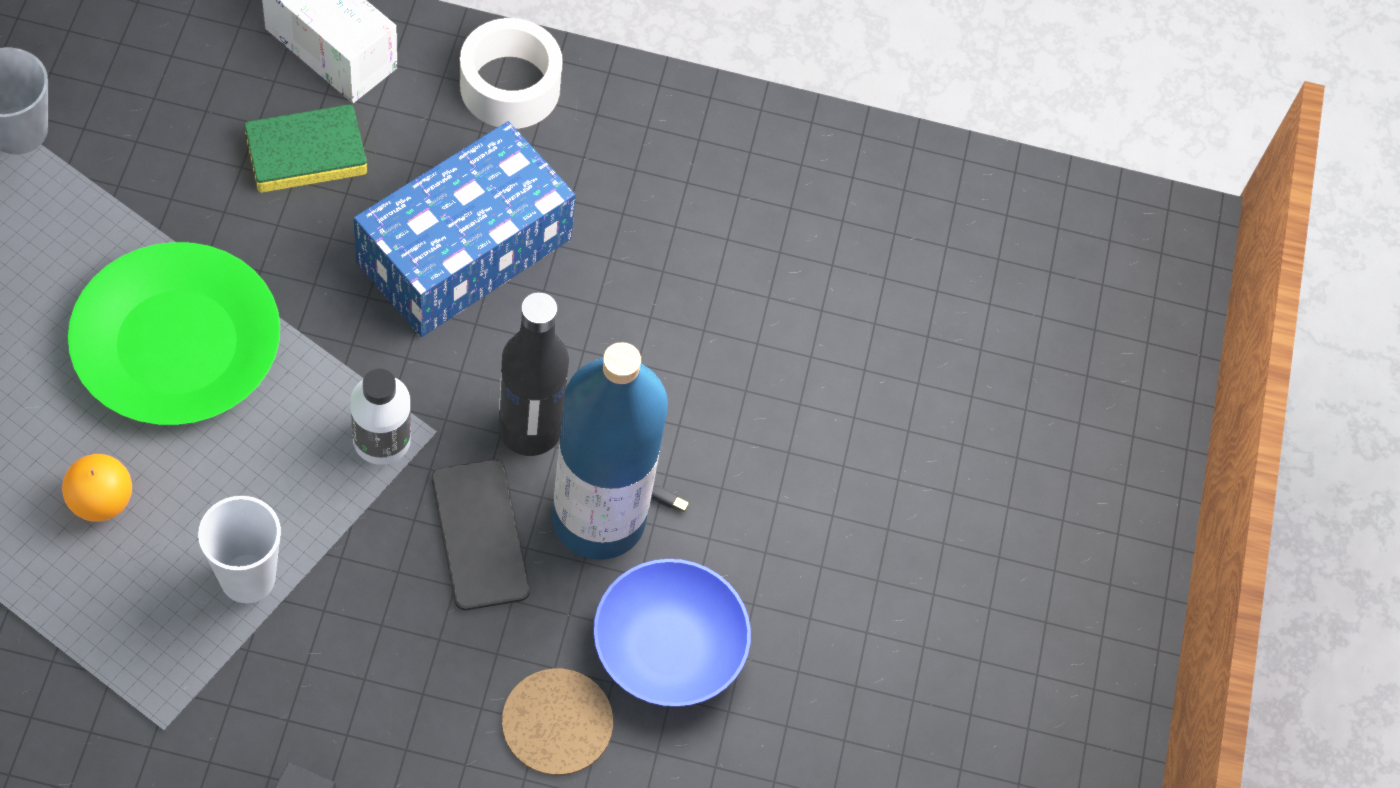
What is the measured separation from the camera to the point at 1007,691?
2.157m

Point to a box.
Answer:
(464, 228)

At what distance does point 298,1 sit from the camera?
233.9 cm

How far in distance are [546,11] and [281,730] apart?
1392mm

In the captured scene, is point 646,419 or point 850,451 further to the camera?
point 850,451

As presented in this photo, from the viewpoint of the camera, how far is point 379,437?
214.5 centimetres

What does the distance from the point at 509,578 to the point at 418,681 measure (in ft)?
0.413

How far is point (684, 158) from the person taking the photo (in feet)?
7.835

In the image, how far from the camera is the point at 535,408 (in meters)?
2.131

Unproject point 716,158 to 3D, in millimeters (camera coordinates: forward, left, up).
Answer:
(2392, -17, 239)

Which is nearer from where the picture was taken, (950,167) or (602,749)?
(602,749)

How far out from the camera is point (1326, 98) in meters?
3.253

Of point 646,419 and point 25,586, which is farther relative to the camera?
point 25,586

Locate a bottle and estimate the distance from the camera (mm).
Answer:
[533,380], 2090 mm

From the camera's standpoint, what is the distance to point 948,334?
2324 mm

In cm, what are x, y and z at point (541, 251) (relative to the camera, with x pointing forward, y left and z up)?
(230.3, 15.5, 13.9)

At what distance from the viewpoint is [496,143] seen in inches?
89.52

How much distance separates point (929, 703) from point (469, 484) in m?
0.468

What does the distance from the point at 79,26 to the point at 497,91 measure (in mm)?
435
